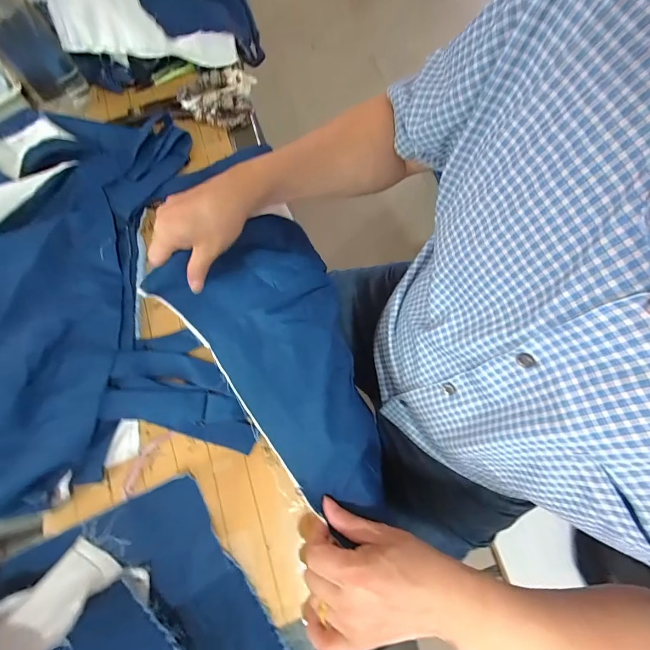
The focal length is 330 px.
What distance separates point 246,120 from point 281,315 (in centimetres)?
27.9

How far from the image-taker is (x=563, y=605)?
265mm

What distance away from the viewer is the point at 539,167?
0.202m

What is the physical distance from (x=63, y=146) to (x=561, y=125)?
490 mm

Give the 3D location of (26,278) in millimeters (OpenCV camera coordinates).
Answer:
(-286, -45, 316)

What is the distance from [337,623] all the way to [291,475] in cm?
11.4

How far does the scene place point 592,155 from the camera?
0.175m

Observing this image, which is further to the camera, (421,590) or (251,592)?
(251,592)

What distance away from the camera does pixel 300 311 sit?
14.16 inches

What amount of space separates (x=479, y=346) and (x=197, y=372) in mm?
265

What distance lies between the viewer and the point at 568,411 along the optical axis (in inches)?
8.00

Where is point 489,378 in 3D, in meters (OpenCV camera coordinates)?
(0.128, 0.042, 0.256)

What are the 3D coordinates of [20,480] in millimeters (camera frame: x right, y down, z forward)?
(-263, 134, 285)

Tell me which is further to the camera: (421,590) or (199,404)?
(199,404)

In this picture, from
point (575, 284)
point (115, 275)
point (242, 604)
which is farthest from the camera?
point (115, 275)

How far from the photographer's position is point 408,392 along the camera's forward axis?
34.0 cm

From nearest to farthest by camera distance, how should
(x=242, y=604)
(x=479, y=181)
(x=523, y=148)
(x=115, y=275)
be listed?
(x=523, y=148), (x=479, y=181), (x=242, y=604), (x=115, y=275)

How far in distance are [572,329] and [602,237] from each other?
0.169ft

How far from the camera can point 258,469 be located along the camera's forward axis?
0.321 m

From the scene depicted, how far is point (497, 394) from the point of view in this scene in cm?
25.7

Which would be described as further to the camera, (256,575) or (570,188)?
(256,575)

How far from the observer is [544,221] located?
0.199 metres

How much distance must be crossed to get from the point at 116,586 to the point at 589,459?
1.221ft
